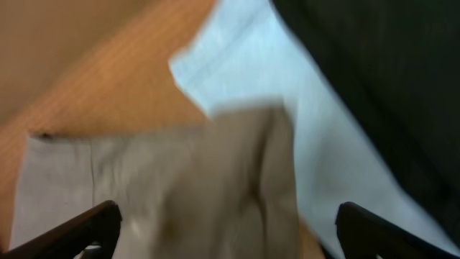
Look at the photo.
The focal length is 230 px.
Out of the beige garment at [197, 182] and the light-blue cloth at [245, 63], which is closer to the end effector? the beige garment
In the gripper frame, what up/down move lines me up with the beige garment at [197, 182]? down: 0.041 m
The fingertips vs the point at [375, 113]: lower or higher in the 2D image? lower
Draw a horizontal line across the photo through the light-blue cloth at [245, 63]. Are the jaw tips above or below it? below
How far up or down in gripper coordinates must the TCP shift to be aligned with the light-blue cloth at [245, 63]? up: 0.043 m
